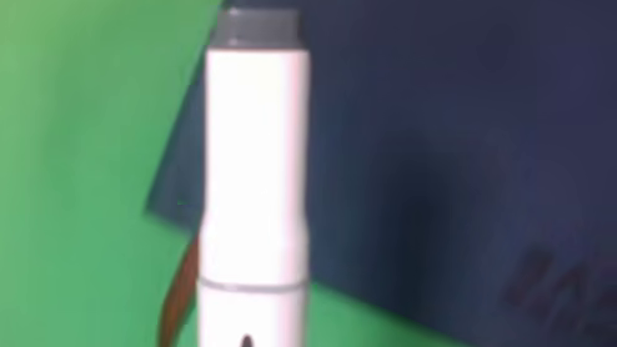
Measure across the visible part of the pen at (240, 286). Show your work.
True span ≈ 1.6 cm
Opposite edges: (197, 285), (306, 288)
Span in the image = √((306 − 197)² + (288 − 285)²) = 109 px
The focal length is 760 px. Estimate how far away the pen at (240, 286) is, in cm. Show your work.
Depth = focal length × true span ÷ span in the image = 760 × 1.6 ÷ 109 = 11.2 cm
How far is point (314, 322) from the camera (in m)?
0.23
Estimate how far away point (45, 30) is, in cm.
21.7
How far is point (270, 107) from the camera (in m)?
0.10
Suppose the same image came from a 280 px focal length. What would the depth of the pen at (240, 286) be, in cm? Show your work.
Depth = focal length × true span ÷ span in the image = 280 × 1.6 ÷ 109 = 4.1 cm
